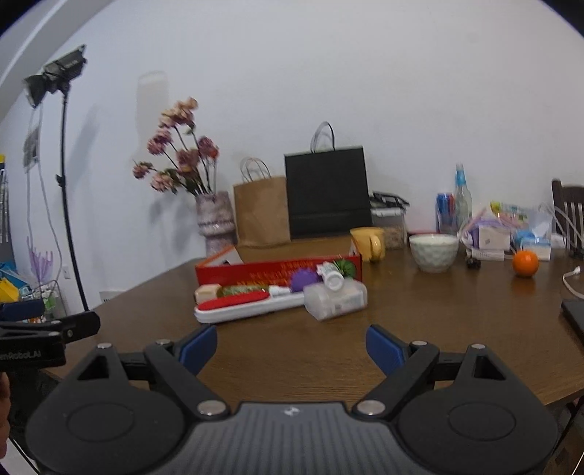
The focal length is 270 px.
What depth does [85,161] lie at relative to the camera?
1111 millimetres

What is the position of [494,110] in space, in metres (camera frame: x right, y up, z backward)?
(0.749, 0.573, -0.679)

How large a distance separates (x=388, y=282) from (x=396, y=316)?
155 millimetres

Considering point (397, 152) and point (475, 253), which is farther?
point (397, 152)

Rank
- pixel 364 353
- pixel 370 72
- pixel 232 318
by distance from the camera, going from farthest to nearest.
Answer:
pixel 370 72 → pixel 232 318 → pixel 364 353

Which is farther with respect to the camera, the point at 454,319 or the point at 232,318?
the point at 232,318

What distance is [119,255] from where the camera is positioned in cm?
119.6

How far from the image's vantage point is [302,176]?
81.7cm

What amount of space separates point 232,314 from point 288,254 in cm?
35.1

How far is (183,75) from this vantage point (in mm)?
896

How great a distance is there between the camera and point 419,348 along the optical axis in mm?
87

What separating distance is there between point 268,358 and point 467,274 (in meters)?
0.455

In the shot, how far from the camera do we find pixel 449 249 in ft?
1.677

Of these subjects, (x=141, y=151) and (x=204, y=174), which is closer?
(x=204, y=174)

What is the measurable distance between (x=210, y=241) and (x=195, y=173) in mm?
247

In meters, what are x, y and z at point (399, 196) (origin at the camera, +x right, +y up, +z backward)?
(0.363, 0.233, -0.866)

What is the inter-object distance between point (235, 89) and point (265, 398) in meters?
1.044

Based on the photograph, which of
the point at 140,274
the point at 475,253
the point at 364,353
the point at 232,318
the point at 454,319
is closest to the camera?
the point at 364,353

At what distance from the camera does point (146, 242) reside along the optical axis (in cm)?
113.8

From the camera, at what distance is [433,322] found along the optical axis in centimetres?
34.3

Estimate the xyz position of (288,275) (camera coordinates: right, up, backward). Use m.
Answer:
(-0.009, -0.021, -0.505)

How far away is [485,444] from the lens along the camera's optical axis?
0.036m

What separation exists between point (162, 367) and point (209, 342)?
45mm
